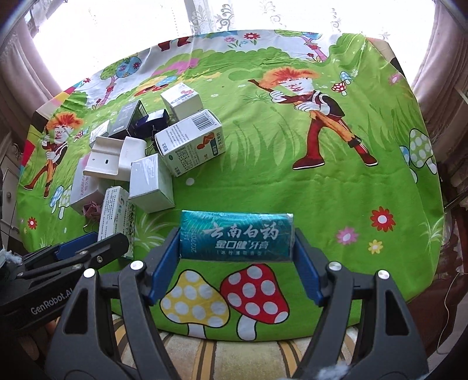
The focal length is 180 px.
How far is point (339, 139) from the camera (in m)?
0.201
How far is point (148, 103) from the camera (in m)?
0.308
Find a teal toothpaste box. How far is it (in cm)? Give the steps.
Pixel: (236, 235)
Opposite edges: (235, 261), (237, 212)
Span in the image = √((237 − 235)² + (261 − 212)²) = 49 px
Physical span ≈ 2.9 cm
Depth = focal length × physical span / span in the image = 180 × 2.9 / 49 = 10.7 cm
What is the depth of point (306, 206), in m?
0.163
